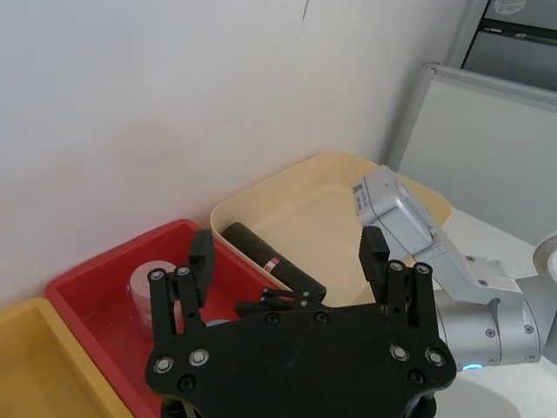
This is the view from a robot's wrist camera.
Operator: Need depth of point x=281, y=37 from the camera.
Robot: Roughly 469 millimetres
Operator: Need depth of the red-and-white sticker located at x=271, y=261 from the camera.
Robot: Roughly 460 millimetres
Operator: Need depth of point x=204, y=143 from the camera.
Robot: Roughly 446 millimetres
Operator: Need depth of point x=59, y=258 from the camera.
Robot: Roughly 345 millimetres
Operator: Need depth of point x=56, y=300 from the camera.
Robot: Roughly 337 millimetres
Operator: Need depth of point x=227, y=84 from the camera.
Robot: Roughly 433 millimetres
